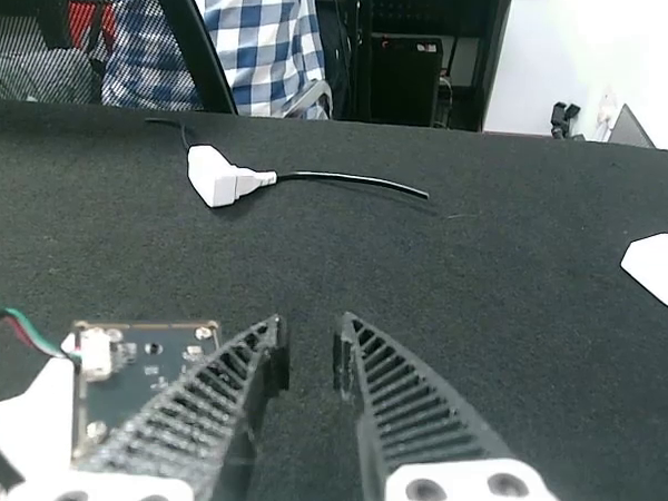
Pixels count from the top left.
Please tell me the depth of the surface at (241, 203) as seen from the camera. I need it in cm. Digits only.
Answer:
36.0
What is the depth value of the surface at (559, 79), in cm? Digits only.
Answer:
153.5
distance from camera to the surface at (178, 136), in cm? Digits only.
Answer:
43.0
